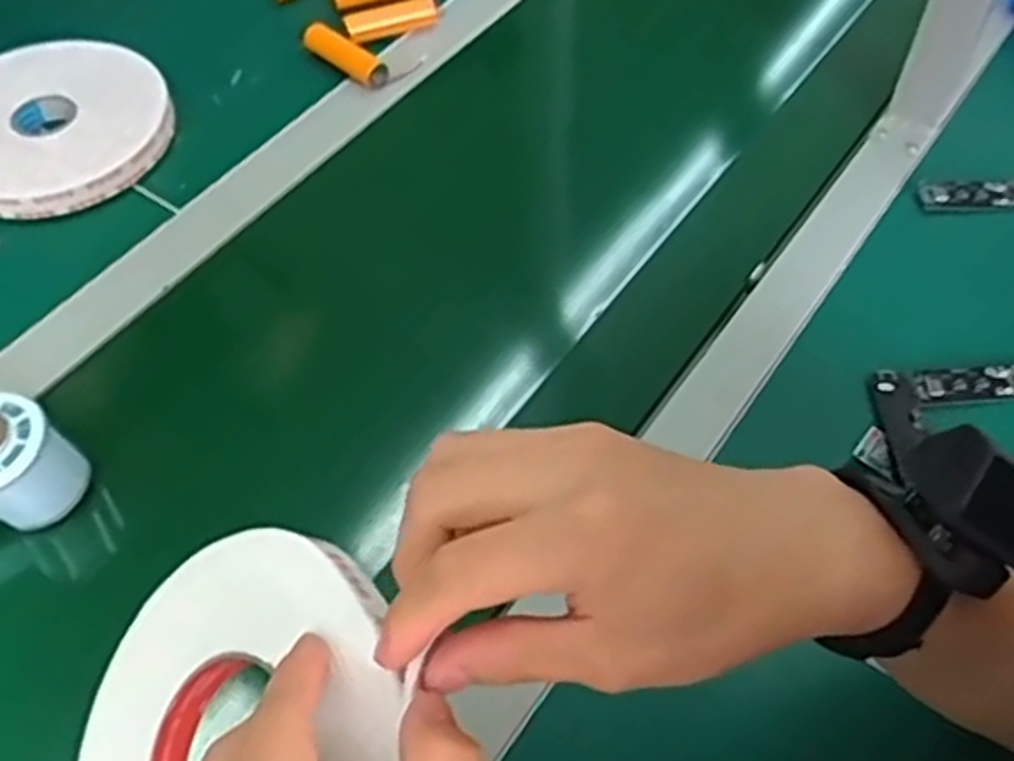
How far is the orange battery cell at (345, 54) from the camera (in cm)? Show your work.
Endpoints: (305, 29), (386, 82)
True span ≈ 7.4 cm
Span in the image = √((386 - 305)² + (82 - 29)²) = 97 px
Focal length ≈ 980 px
Depth = focal length · true span / span in the image = 980 · 7.4 / 97 = 74.8 cm
